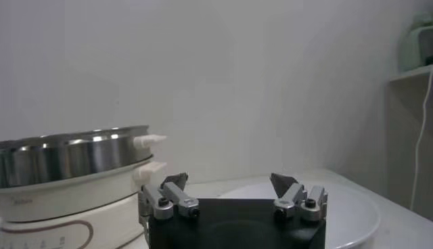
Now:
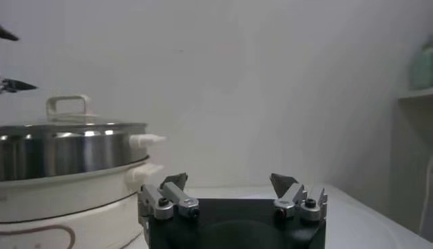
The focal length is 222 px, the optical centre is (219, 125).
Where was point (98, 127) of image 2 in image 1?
[104, 132]
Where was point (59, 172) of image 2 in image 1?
[74, 175]
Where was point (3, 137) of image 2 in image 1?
[23, 148]
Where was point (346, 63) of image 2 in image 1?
[335, 51]
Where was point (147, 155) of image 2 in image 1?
[151, 154]
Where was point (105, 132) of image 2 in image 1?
[111, 137]
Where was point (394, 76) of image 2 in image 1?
[383, 59]
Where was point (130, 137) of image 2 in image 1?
[134, 138]
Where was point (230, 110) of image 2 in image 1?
[227, 106]
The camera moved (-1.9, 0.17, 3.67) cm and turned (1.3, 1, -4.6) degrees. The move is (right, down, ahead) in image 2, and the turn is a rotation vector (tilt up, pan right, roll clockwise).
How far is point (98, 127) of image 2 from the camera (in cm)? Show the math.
In image 1: (104, 132)
Lens distortion: small
Corrected for the turn = (104, 132) rotated by (-1.3, -1, 4.6) degrees = (99, 128)
Shift in x = 99 - 98 = 1 px, too small to triangulate
Estimated depth ~ 35.4 cm
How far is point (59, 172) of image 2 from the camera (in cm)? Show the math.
In image 1: (74, 175)
Lens distortion: small
Corrected for the turn = (74, 175) rotated by (-1.3, -1, 4.6) degrees = (64, 169)
Shift in x = 64 - 59 = 5 px, too small to triangulate
Estimated depth ~ 31.7 cm
